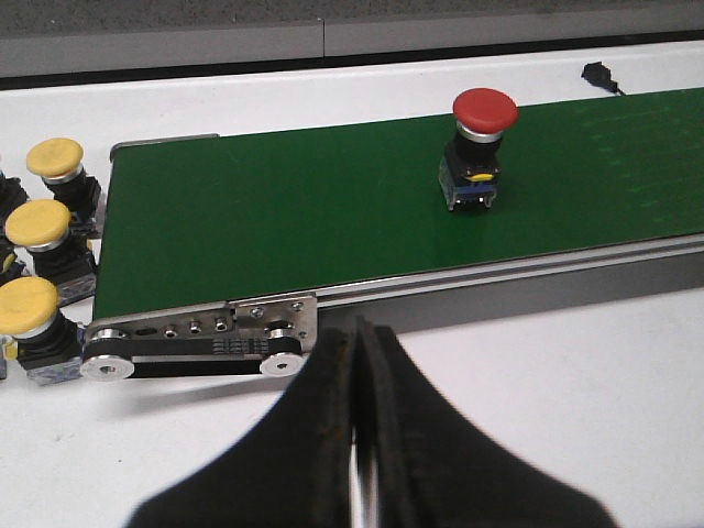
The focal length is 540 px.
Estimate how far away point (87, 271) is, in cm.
38.2
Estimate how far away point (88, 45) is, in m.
0.537
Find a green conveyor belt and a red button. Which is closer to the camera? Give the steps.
Green conveyor belt: pixel (240, 217), depth ≈ 36.1 cm
Red button: pixel (485, 110), depth ≈ 30.9 cm
Depths: 30.9 < 36.1
Answer: red button
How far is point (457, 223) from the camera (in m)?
0.360
